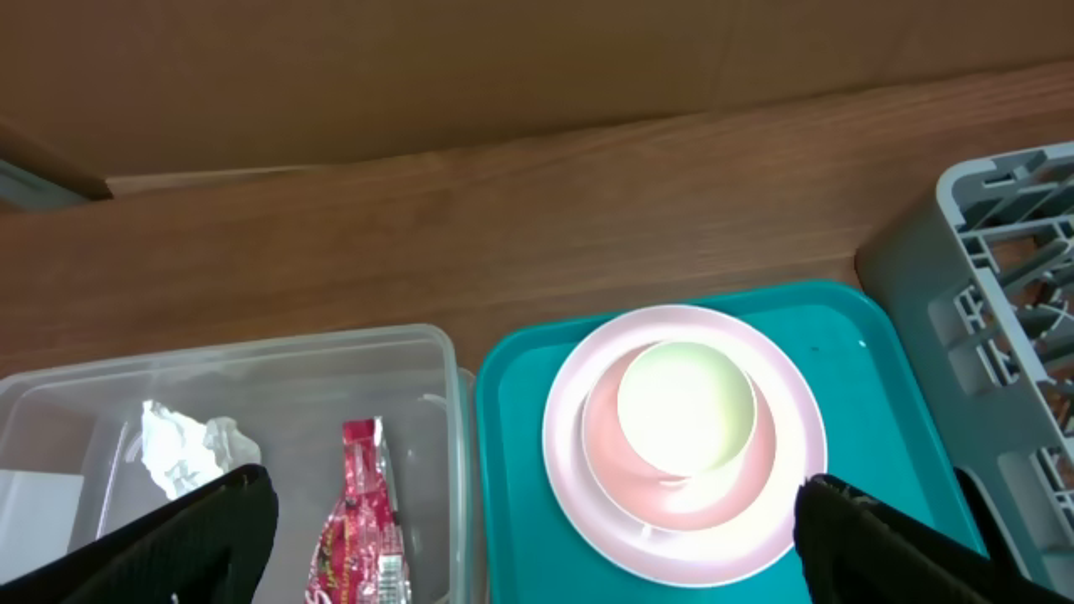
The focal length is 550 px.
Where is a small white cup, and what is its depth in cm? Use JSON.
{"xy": [685, 403], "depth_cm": 30.1}
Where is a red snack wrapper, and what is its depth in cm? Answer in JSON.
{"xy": [361, 512], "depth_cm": 36.6}
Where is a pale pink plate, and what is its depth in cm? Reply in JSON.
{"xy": [769, 490], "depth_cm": 34.9}
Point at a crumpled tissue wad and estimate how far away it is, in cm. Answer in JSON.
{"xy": [185, 445], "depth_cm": 36.6}
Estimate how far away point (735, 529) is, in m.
0.347
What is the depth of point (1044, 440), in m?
0.283
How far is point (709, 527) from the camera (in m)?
0.334
